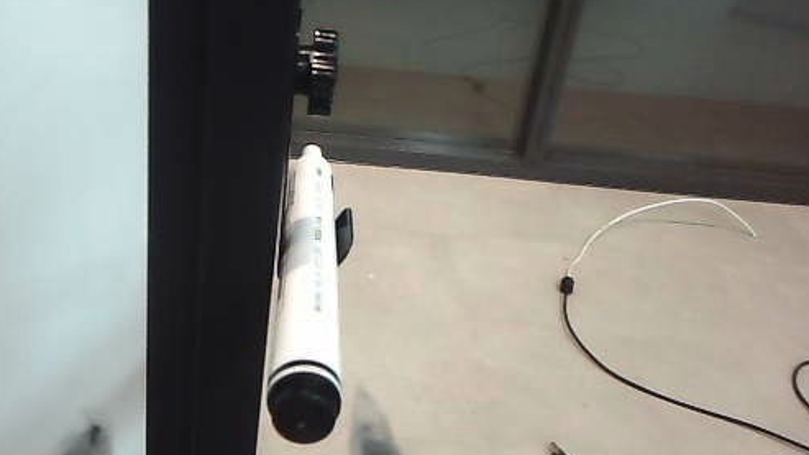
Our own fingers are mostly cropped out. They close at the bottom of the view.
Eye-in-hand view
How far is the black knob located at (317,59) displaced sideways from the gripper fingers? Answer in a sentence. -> The horizontal offset in the image from the tool tip to the black knob located at (317,59) is 1.0 cm to the right.
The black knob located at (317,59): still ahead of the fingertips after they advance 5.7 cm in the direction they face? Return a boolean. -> True
